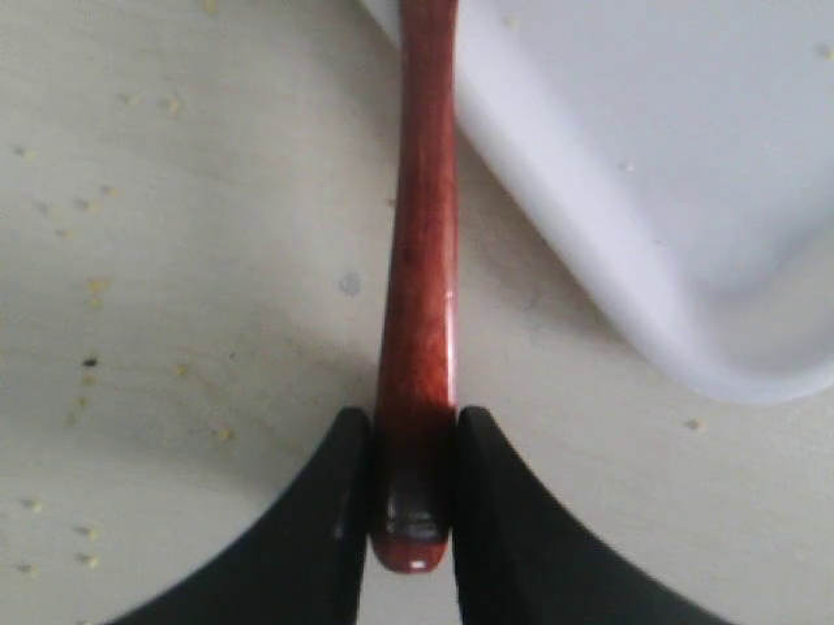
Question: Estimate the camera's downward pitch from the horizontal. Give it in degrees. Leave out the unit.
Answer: 78

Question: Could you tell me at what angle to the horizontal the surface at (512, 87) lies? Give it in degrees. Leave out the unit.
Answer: 24

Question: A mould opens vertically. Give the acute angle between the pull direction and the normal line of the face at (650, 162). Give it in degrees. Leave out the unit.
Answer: 1

